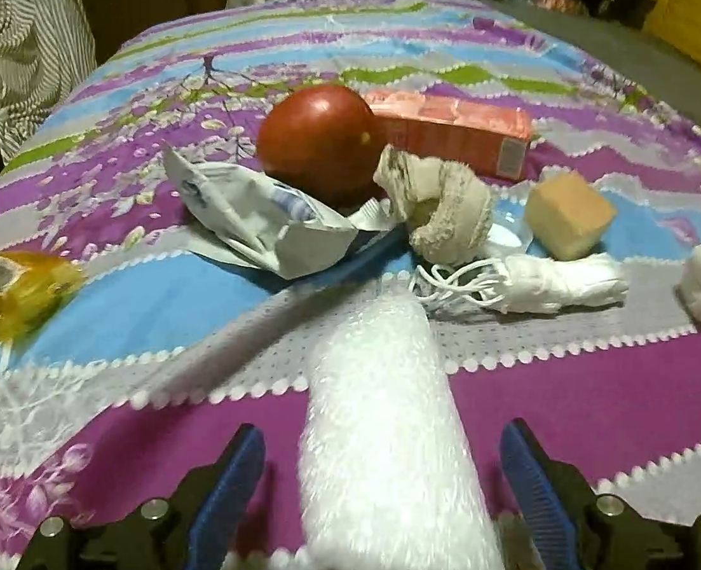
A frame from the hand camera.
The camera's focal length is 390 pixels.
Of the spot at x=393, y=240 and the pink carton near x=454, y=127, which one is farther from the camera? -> the pink carton near x=454, y=127
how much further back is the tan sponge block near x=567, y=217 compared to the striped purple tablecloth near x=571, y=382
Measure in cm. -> around 3.3 cm
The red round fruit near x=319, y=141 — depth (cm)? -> around 19.5 cm
